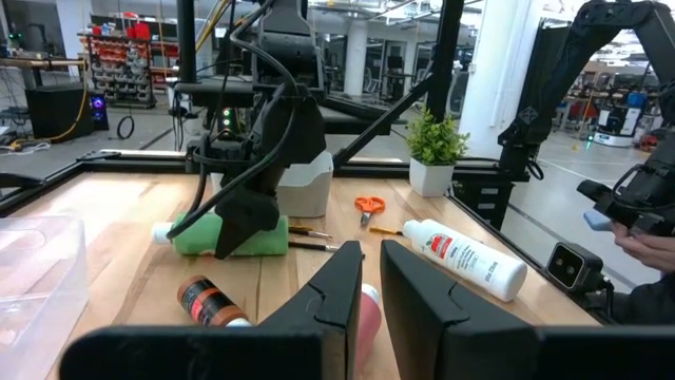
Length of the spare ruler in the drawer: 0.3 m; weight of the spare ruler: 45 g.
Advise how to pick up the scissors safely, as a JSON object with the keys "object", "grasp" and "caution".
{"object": "scissors", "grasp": "hold them by the orange handles", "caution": "keep the blades closed and pointed away from people"}

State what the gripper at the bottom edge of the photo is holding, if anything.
It does not appear to be holding anything, though a pink bottle is partly hidden behind its fingers.

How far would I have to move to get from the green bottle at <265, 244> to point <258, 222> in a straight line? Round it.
approximately 7 cm

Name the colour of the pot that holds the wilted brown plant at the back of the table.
The plant at the back of the table is not wilted and brown but leafy and green, and its pot is white.

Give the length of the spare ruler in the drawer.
The spare ruler in the drawer is 0.3 m long.

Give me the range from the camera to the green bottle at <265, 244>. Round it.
approximately 41 cm

